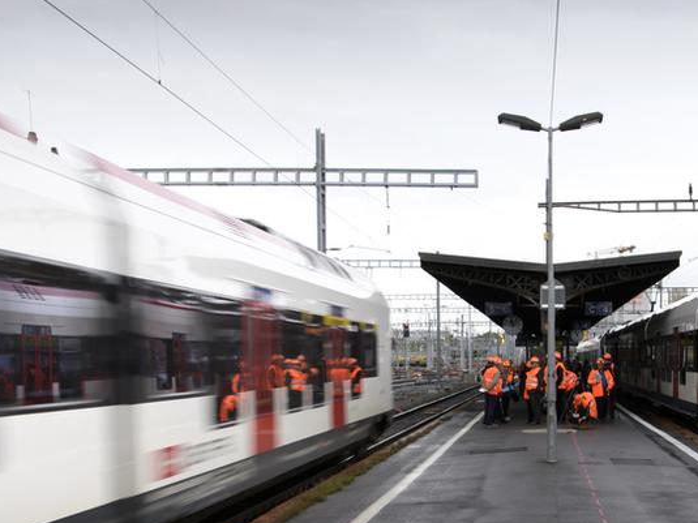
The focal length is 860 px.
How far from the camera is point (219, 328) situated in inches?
319

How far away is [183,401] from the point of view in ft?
23.8

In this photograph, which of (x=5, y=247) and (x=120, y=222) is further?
(x=120, y=222)

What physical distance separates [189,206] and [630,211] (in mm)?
21088

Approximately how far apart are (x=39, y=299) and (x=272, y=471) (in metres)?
4.61

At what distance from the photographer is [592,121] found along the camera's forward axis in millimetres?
16516

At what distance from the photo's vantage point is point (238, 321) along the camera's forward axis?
859cm

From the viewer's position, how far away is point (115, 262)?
254 inches

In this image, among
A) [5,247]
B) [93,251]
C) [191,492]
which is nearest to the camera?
[5,247]

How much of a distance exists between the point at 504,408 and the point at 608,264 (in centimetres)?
515

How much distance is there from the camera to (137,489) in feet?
21.2

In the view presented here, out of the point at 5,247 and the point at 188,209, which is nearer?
the point at 5,247

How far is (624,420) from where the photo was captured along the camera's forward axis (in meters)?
21.3

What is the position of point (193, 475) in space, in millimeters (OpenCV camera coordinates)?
(-1316, 1841, 7419)

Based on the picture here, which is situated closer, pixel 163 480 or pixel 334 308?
pixel 163 480

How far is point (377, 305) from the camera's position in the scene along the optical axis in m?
15.3

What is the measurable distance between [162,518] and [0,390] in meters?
2.31

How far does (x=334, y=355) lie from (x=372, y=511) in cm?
342

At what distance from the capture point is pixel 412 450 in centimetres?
1514

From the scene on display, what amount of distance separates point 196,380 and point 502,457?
7.60m

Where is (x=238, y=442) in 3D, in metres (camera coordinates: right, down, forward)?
(-1.08, 1.79, 8.50)

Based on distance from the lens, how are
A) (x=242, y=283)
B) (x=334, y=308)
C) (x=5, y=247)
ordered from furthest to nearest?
(x=334, y=308) > (x=242, y=283) > (x=5, y=247)

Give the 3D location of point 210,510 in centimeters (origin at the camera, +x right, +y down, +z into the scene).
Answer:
(-128, 234, 806)
